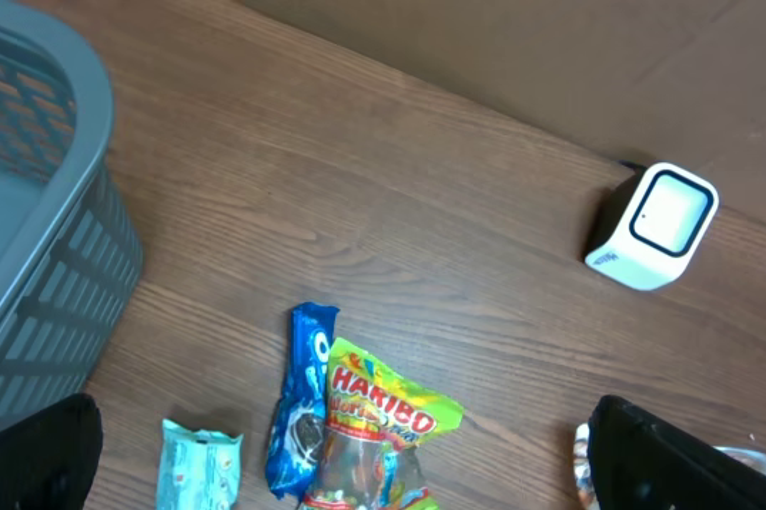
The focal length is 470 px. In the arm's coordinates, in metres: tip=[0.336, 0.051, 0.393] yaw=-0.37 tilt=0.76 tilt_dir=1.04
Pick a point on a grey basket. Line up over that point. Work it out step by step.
Grey basket: pixel (12, 254)
Going straight down, the gripper lands at: (276, 402)
Gap right in the picture ≈ -0.136 m
Gap up in the picture ≈ 0.068 m
Picture right, in the arm's axes = (cos(yaw), sin(yaw)) = (cos(-0.37), sin(-0.37)) = (0.932, -0.362)
Picture up, in the arm's axes = (-sin(yaw), cos(yaw)) = (0.362, 0.932)
Move = gap right × picture right + gap up × picture up = -0.136 × (0.932, -0.362) + 0.068 × (0.362, 0.932) = (-0.102, 0.113) m
Target = tip + move = (0.336, 0.051) + (-0.102, 0.113) = (0.234, 0.164) m
Length of the move = √((-0.102)² + 0.113²) = 0.152 m
Lined up before moving (within 0.02 m)? 0.152 ≥ 0.02, so no
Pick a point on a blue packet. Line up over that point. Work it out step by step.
Blue packet: pixel (297, 435)
Going straight down, the gripper lands at: (276, 402)
Gap right in the picture ≈ 0.020 m
Gap up in the picture ≈ -0.030 m
Picture right, in the arm's axes = (cos(yaw), sin(yaw)) = (cos(-0.37), sin(-0.37)) = (0.932, -0.362)
Picture up, in the arm's axes = (-sin(yaw), cos(yaw)) = (0.362, 0.932)
Move = gap right × picture right + gap up × picture up = 0.020 × (0.932, -0.362) + (-0.030) × (0.362, 0.932) = (0.008, -0.035) m
Target = tip + move = (0.336, 0.051) + (0.008, -0.035) = (0.344, 0.016) m
Length of the move = √(0.008² + (-0.035)²) = 0.036 m
Lined up before moving (within 0.02 m)? 0.036 ≥ 0.02, so no
